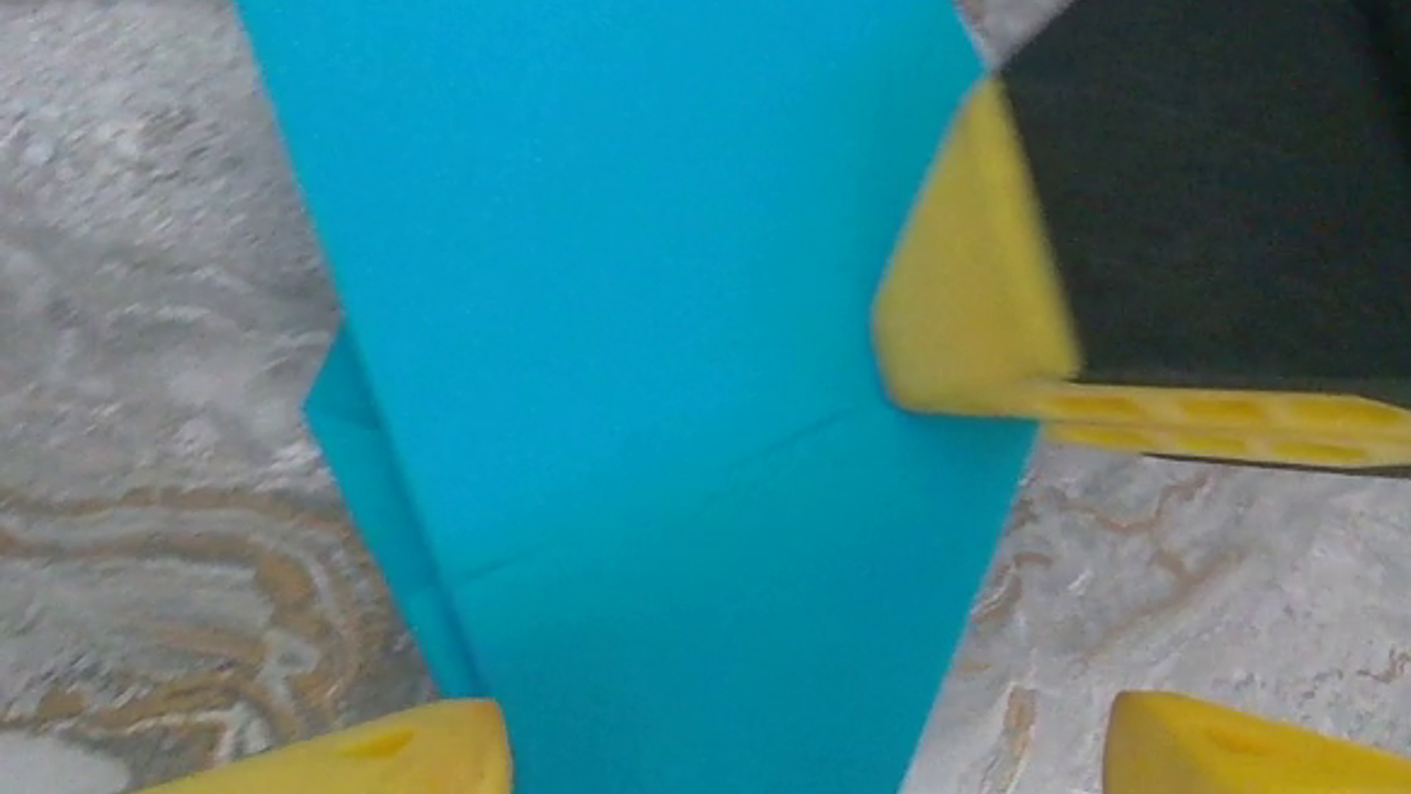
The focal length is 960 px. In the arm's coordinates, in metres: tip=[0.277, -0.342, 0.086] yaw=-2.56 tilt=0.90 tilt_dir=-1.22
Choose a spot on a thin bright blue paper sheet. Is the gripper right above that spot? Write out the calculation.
Thin bright blue paper sheet: pixel (618, 93)
Spot straight below the gripper: (731, 764)
Offset right in the image ≈ -0.024 m
Offset up in the image ≈ 0.086 m
Image right, in the arm's axes = (cos(yaw), sin(yaw)) = (cos(-2.56), sin(-2.56)) = (-0.836, -0.549)
Image up, in the arm's axes = (-sin(yaw), cos(yaw)) = (0.549, -0.836)
Move = offset right × image right + offset up × image up = -0.024 × (-0.836, -0.549) + 0.086 × (0.549, -0.836) = (0.067, -0.059) m
Target = tip + move = (0.277, -0.342) + (0.067, -0.059) = (0.344, -0.401) m
Length of the move = √(0.067² + (-0.059)²) = 0.089 m
Lined up (within 0.02 m)? 0.089 ≥ 0.02, so no
